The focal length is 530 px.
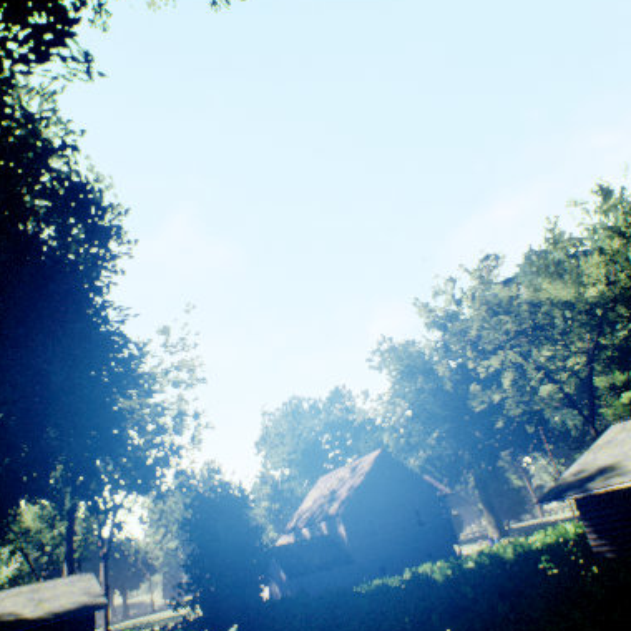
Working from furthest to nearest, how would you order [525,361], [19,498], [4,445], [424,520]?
[424,520] > [525,361] > [19,498] > [4,445]

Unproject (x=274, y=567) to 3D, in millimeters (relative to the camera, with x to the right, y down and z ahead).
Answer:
(-3197, 19626, 39942)

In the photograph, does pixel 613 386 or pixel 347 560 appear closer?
pixel 347 560

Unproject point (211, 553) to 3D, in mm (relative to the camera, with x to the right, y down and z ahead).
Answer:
(-4111, 9452, 20256)

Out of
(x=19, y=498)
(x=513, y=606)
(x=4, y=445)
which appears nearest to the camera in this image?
(x=513, y=606)

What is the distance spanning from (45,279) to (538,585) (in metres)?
17.5

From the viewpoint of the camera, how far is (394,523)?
43.0m

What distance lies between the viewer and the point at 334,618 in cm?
1590

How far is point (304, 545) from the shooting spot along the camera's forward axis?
4061 centimetres

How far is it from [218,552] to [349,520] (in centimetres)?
2283

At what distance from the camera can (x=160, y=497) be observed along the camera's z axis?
42.8 m

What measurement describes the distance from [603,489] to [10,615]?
29.2m

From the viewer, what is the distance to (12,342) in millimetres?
15577

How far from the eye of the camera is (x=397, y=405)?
78788mm

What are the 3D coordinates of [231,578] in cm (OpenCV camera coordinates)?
(-317, 993, 1925)

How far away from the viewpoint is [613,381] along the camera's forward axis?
5836 cm

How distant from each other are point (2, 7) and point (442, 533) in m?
44.9

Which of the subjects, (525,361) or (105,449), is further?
(525,361)

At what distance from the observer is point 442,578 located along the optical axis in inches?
1131

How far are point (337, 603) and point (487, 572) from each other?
5.35m

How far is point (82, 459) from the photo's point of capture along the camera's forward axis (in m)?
26.1

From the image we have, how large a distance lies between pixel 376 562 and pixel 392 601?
29.4 meters

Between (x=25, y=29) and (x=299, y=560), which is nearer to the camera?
(x=25, y=29)
